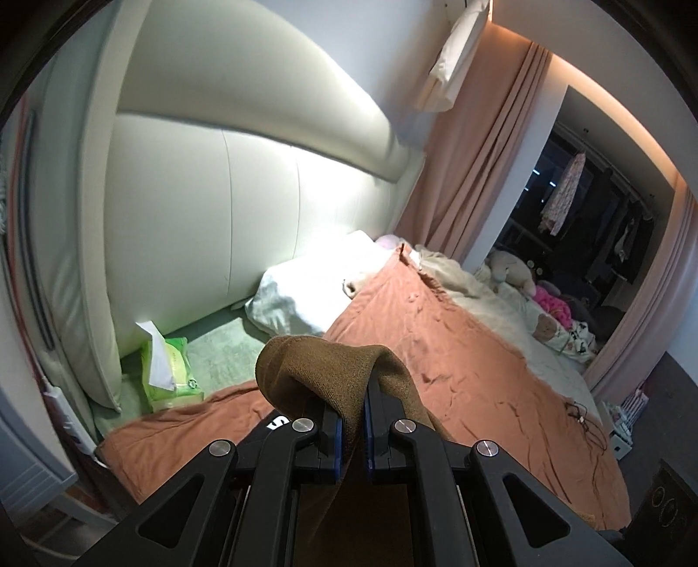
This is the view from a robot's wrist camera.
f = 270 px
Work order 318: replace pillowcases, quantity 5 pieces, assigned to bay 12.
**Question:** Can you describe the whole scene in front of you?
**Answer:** A bed with a cream padded headboard is covered by a rust-orange spread, with a white pillow and a green tissue pack near the headboard. Pink curtains frame a window area where clothes are hanging and soft toys are piled below. In the foreground, a dark gripper holds a brown cloth.

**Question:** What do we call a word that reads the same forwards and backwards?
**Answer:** A word that reads the same in both directions is called a palindrome.

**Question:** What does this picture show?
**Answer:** It shows a bedroom where a dark two-fingered gripper is holding a brown cloth over a bed with a rust-orange cover.

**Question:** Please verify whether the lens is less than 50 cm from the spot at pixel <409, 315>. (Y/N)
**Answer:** N

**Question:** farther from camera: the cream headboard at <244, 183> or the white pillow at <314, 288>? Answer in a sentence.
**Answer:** As for the cream headboard at <244, 183> and the white pillow at <314, 288>, the farther away is the white pillow.

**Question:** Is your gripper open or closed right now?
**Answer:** Closed on a brown cloth.

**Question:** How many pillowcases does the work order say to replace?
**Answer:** The work order says to replace 5 pieces.

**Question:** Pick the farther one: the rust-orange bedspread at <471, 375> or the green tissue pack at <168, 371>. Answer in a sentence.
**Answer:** Depth comparison of the rust-orange bedspread at <471, 375> and the green tissue pack at <168, 371>: the farther is the rust-orange bedspread.

